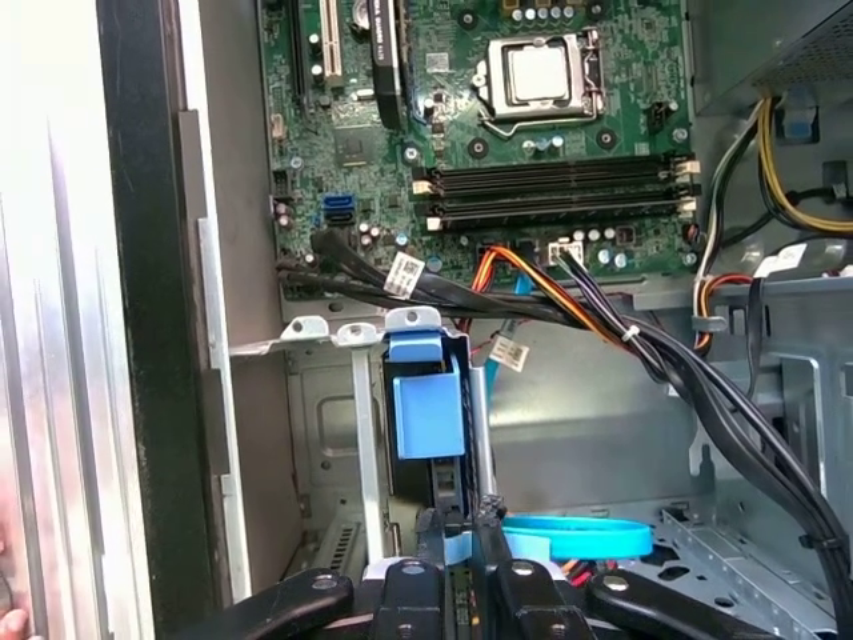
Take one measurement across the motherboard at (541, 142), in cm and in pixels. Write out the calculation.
Real span ≈ 24.4 cm
Endpoints: (271, 142), (691, 142)
Span in the image = 691 - 271 = 420 px
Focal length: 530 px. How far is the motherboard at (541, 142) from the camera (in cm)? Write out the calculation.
Distance from the camera = focal length × real span / span in the image = 530 × 24.4 / 420 = 30.8 cm
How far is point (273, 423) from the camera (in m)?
0.279
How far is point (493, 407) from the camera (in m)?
0.324
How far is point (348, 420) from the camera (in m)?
0.320
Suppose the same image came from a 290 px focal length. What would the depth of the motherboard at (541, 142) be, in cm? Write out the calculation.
Distance from the camera = focal length × real span / span in the image = 290 × 24.4 / 420 = 16.8 cm
